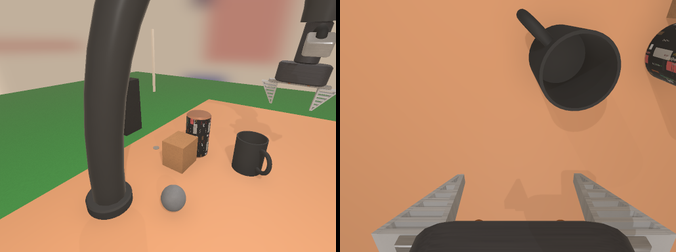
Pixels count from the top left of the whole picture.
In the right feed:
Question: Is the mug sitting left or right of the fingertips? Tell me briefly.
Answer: Easy: right.

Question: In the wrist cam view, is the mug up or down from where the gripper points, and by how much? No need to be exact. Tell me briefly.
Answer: 5 centimetres up in the tool frame.

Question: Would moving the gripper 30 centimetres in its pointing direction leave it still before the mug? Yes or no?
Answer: no

